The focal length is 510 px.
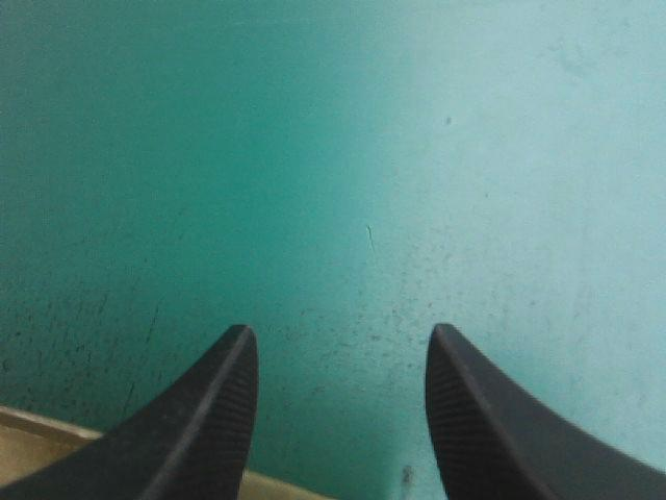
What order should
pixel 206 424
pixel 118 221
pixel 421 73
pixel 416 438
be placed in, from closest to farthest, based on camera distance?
pixel 206 424
pixel 416 438
pixel 421 73
pixel 118 221

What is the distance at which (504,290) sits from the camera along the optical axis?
0.988ft

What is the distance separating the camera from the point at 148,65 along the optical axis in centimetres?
43.4

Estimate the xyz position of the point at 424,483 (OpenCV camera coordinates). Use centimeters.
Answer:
(5.1, 14.3, 28.8)

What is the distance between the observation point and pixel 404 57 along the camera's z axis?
36.2 centimetres

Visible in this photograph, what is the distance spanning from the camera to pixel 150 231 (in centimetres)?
39.0

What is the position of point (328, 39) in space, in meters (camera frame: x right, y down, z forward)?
(-0.003, -0.140, 0.386)

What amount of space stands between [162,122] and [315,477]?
28.4 cm

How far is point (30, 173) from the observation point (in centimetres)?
44.1

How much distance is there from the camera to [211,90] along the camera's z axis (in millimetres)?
407

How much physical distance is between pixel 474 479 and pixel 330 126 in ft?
0.992

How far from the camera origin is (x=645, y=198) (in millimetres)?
291

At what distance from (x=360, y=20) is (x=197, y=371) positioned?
0.340m

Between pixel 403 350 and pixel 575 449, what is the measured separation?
24.3 cm

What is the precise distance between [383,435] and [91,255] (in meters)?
0.258

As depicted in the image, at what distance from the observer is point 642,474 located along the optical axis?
0.064 meters

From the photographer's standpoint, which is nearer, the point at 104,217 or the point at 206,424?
the point at 206,424

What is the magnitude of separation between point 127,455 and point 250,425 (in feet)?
0.151

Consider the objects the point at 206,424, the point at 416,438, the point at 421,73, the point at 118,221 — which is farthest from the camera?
the point at 118,221

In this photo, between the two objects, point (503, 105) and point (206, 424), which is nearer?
point (206, 424)

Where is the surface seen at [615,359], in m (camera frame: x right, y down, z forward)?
(0.150, 0.071, 0.275)

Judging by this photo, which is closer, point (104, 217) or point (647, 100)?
point (647, 100)

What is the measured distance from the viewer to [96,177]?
41.9 centimetres
